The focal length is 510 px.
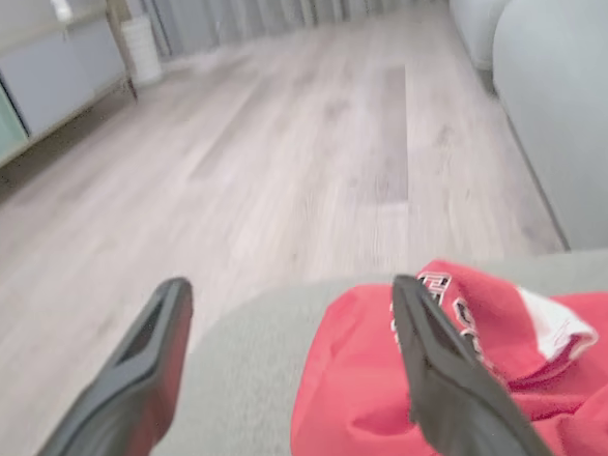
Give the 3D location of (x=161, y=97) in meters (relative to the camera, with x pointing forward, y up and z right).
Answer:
(2.735, 0.697, -0.767)

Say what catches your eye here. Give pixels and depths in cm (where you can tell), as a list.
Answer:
- wooden floor (268, 136): 186.3 cm
- garment (558, 436)

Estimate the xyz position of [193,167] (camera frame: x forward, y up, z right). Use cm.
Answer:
(177.5, 21.1, -38.6)

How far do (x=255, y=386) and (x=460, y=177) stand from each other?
41.61 inches

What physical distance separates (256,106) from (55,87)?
85.5 centimetres

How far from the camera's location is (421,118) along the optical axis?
1.70m

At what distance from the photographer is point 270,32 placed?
3.57 metres

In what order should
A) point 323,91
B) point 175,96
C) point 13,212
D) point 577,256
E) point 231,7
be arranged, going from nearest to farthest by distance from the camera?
1. point 577,256
2. point 13,212
3. point 323,91
4. point 175,96
5. point 231,7

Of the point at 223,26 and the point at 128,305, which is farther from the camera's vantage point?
the point at 223,26

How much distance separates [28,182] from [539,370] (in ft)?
7.24

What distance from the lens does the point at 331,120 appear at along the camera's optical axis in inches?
72.87

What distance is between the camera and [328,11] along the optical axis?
11.328 feet

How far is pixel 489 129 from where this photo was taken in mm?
1508

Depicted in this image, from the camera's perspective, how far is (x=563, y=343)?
233 millimetres

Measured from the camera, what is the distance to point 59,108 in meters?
2.15

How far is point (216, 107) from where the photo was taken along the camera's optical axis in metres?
2.35

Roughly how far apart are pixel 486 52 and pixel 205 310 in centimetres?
122.3

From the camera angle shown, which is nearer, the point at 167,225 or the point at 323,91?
the point at 167,225
